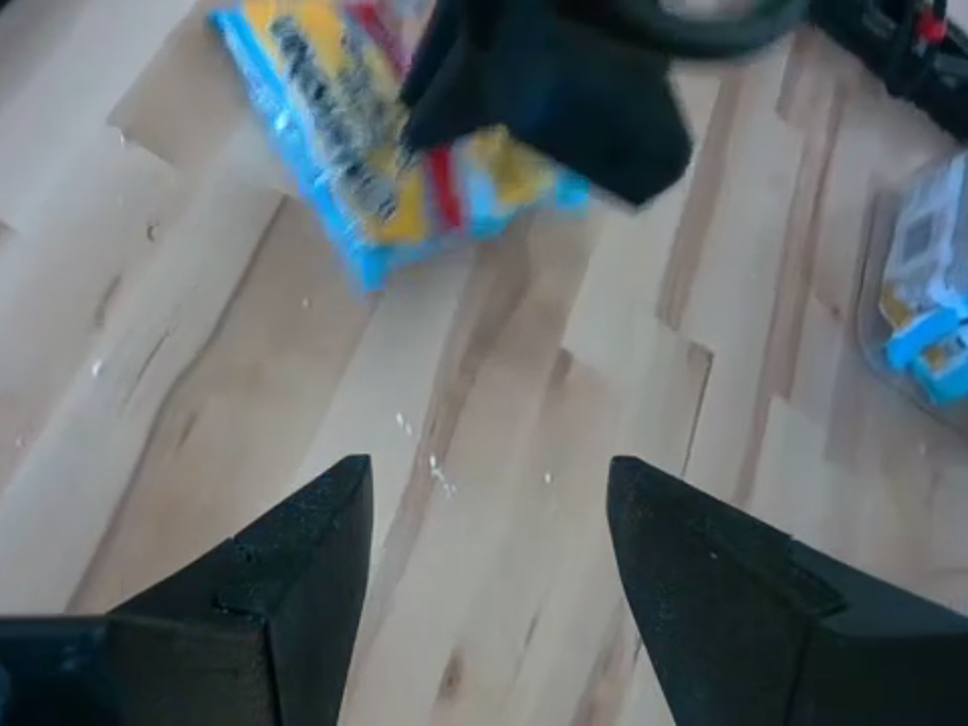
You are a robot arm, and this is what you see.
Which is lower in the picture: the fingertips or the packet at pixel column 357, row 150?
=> The fingertips.
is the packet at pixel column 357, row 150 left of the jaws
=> Yep.
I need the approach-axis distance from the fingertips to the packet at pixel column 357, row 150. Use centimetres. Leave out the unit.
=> 18.8
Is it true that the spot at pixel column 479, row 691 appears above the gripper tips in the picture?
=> Nope.
